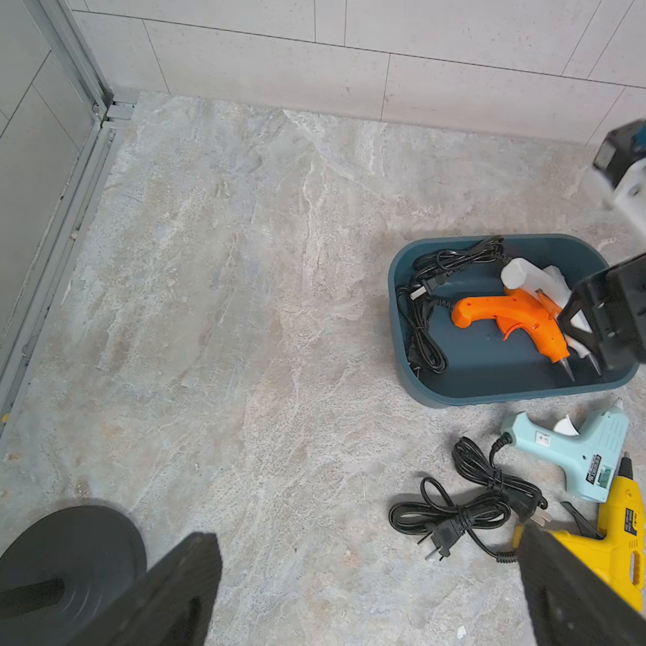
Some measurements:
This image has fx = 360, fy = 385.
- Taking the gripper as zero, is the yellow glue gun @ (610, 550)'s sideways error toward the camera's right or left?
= right
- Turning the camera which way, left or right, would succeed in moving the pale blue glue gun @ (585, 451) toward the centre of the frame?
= right
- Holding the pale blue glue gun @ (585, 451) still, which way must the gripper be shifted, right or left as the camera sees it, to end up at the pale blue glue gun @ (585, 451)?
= right
